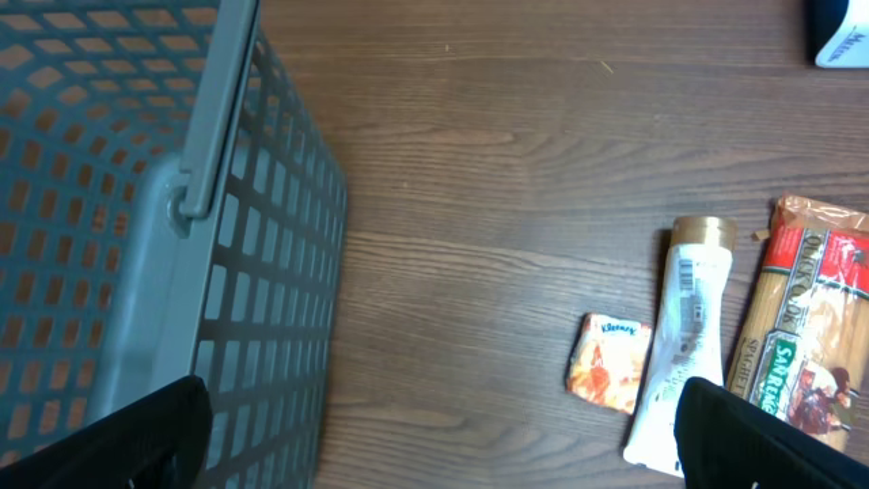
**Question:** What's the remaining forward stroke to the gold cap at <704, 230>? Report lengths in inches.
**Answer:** roughly 10.2 inches

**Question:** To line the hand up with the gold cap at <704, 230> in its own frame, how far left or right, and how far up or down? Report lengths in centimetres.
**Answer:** right: 22.1 centimetres / down: 7.5 centimetres

